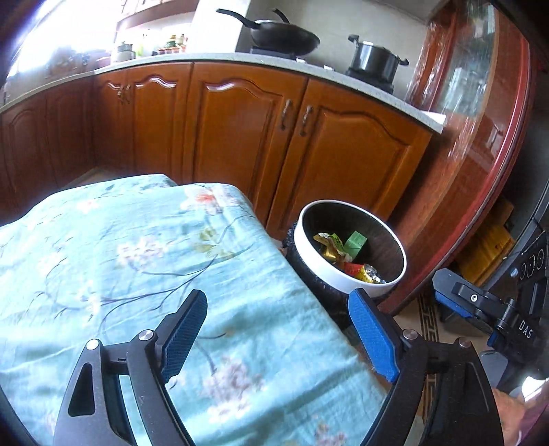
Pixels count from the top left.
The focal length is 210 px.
Estimate the camera's range to the wooden cupboard doors located at 336,154. 0.661 metres
Estimate the camera's range to the spot at pixel 432,194. 0.565 metres
Estimate the camera's range to the floral-clothed bench located at 120,260. 0.211 metres
Estimate the camera's range to the spot at pixel 298,402. 0.147 metres
Estimate the camera's range to the spot at pixel 123,152. 0.913 metres
Estimate the camera's range to the spot at pixel 433,337. 0.770 metres
How far back from the lens is the spot at pixel 304,204? 0.812 metres
distance from the wooden cupboard doors located at 336,154 to the spot at pixel 304,204? 0.234 metres
